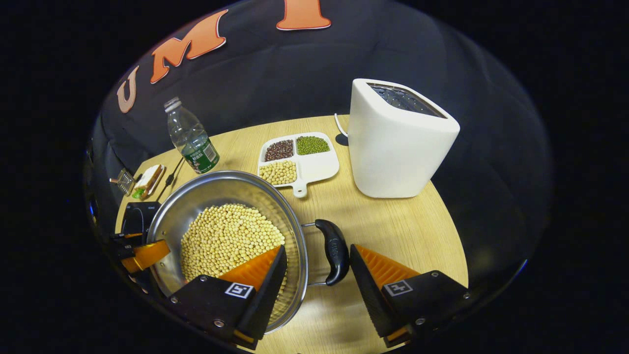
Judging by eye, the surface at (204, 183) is 8.3 inches from the camera.
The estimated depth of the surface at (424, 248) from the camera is 7.2 inches.
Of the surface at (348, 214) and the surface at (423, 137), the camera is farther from the surface at (348, 214).
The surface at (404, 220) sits 8.8 inches from the camera.
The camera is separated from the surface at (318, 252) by 7.8 inches.
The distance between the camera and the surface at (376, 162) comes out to 7.7 inches.
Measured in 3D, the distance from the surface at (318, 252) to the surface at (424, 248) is 6.7 inches.
